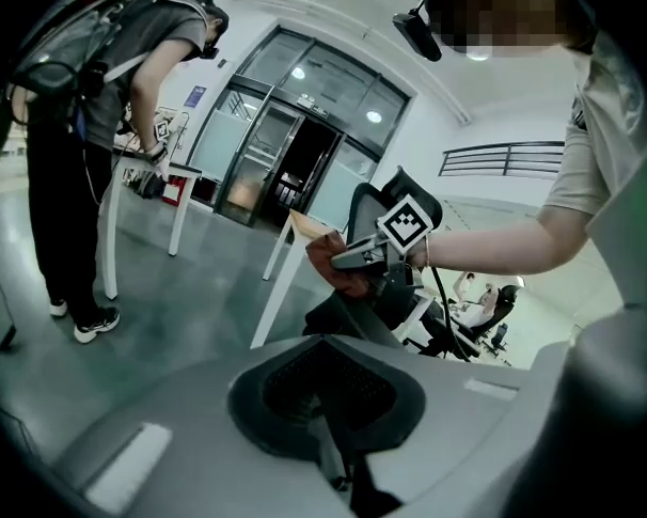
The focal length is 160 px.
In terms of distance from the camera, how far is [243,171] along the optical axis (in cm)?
259.5

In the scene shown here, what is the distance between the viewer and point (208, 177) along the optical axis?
2487mm

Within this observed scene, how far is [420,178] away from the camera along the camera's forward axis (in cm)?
298.7

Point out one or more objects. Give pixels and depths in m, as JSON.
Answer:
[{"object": "black office chair", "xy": [390, 203], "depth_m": 0.582}]

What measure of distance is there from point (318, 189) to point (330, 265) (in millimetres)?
3021

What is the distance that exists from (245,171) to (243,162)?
0.533ft

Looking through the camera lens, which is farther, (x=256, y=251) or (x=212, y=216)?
(x=212, y=216)

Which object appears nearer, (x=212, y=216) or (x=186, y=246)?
(x=186, y=246)

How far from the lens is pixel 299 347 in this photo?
0.291 ft

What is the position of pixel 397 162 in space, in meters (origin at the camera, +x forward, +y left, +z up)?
(2.813, -1.497, 1.942)

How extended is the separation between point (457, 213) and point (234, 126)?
17.445 ft

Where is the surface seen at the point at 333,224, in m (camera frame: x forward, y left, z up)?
(3.329, -0.212, 0.717)

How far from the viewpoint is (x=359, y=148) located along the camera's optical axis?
2884 millimetres

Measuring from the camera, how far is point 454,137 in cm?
272.3

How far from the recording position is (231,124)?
2.222 metres

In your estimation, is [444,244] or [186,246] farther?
[186,246]

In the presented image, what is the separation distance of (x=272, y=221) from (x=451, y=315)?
10.806 ft

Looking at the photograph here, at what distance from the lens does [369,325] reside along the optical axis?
0.259 meters
